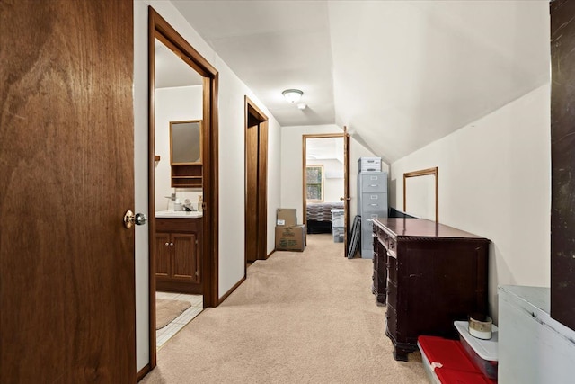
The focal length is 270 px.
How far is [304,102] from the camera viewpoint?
4.04m

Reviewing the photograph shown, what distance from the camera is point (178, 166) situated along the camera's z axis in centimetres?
340

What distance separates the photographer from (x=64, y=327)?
873 millimetres

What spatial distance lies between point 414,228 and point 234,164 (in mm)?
1907

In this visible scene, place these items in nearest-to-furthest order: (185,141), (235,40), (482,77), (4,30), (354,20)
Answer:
1. (4,30)
2. (482,77)
3. (354,20)
4. (235,40)
5. (185,141)

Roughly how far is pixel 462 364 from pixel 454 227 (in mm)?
1036

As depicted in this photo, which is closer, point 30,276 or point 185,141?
point 30,276

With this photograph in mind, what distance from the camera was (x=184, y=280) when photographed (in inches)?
111

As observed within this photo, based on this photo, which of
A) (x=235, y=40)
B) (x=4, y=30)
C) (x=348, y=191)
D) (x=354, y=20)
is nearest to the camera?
(x=4, y=30)

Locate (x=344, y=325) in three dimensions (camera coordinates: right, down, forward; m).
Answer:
(0.45, 1.05, 2.13)

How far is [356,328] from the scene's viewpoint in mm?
2096

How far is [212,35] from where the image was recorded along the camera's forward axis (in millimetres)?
2279

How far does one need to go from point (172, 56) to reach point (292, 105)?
190 centimetres

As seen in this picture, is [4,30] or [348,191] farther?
[348,191]

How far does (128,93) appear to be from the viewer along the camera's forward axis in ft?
3.84

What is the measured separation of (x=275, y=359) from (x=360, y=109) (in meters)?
2.83

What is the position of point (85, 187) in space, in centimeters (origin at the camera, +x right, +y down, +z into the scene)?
(-70, -2, 95)

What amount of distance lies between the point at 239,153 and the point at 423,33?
7.11 ft

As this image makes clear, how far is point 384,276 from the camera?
8.28 feet

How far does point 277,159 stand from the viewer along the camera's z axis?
507cm

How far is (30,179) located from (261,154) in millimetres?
3546

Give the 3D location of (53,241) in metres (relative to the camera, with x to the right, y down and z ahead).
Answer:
(-0.73, 0.15, 0.84)

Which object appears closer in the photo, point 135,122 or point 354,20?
point 135,122
